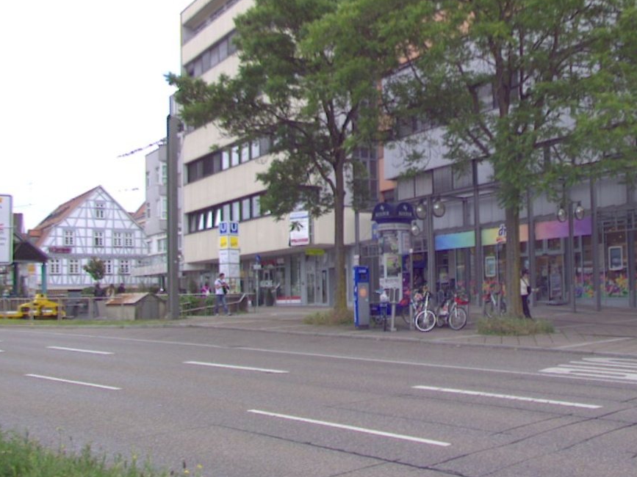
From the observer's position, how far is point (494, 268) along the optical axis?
115 ft

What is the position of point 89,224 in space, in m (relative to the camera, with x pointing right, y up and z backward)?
(-22.49, 1.30, -77.19)

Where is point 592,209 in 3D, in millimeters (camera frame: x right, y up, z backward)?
(11418, 1202, -29404)

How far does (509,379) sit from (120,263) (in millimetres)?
70796

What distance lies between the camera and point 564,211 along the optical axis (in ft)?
86.9

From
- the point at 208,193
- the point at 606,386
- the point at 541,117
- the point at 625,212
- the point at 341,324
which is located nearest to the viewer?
the point at 606,386

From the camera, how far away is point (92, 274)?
2756 inches

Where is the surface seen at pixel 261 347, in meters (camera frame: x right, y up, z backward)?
(-1.43, -2.78, -19.48)

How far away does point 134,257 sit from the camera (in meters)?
79.1

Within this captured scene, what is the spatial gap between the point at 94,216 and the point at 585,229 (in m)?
59.9

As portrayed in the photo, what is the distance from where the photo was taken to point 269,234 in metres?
46.3

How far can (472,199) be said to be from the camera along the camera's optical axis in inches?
1423

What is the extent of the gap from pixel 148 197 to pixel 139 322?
142 feet

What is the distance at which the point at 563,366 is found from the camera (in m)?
13.6

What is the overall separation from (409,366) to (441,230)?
24.3 m

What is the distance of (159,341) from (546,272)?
18152 millimetres

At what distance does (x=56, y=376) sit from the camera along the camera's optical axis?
12.9m

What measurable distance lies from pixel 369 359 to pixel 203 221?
42.1 meters

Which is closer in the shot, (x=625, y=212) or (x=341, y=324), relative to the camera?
(x=341, y=324)

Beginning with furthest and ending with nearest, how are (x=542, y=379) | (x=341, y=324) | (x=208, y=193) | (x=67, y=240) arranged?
(x=67, y=240) > (x=208, y=193) > (x=341, y=324) > (x=542, y=379)

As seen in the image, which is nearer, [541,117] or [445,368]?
[445,368]

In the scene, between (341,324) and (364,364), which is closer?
(364,364)

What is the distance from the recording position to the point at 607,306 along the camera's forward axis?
95.1 feet
